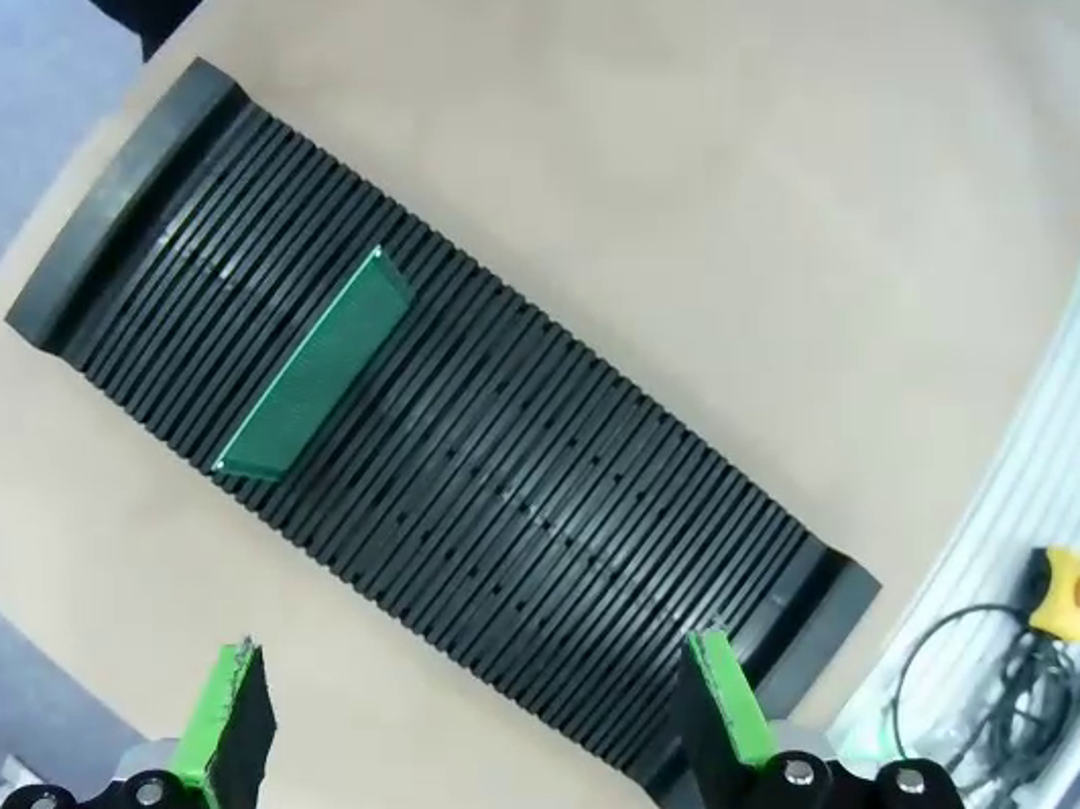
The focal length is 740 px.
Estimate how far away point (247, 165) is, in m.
0.364
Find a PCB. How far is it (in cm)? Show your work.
Location: (312, 366)
Opposite edges: (240, 477), (396, 270)
Size in the image = sqrt((396 - 240)**2 + (477 - 270)**2) = 259 px
Actual size ~ 12.0 cm
Distance = focal length * actual size / size in the image = 740 * 12.0 / 259 = 34.3 cm
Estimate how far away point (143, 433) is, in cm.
38.7
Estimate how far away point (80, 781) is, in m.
1.262
